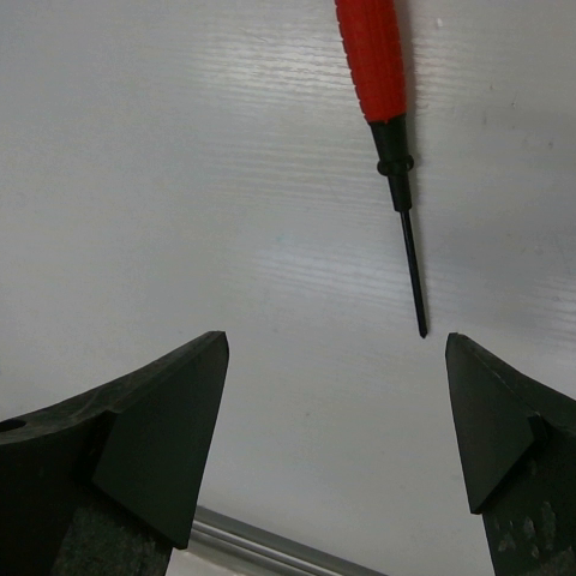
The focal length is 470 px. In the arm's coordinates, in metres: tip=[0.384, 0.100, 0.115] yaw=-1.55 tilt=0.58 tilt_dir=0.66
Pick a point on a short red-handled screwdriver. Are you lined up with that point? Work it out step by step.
Short red-handled screwdriver: at (367, 21)
Spot straight below the gripper: (412, 251)
Error right in the picture: about -0.018 m
Error up in the picture: about 0.097 m
Picture right, in the arm's axes = (cos(yaw), sin(yaw)) = (cos(-1.55), sin(-1.55)) = (0.021, -1.000)
Picture up, in the arm's axes = (-sin(yaw), cos(yaw)) = (1.000, 0.021)
Move = error right * picture right + error up * picture up = -0.018 * (0.021, -1.000) + 0.097 * (1.000, 0.021) = (0.097, 0.020) m
New position = tip + move = (0.384, 0.100) + (0.097, 0.020) = (0.481, 0.120) m
Distance to move = sqrt(0.097^2 + 0.020^2) = 0.099 m
Lined up (within 0.02 m)? 0.099 >= 0.02, so no
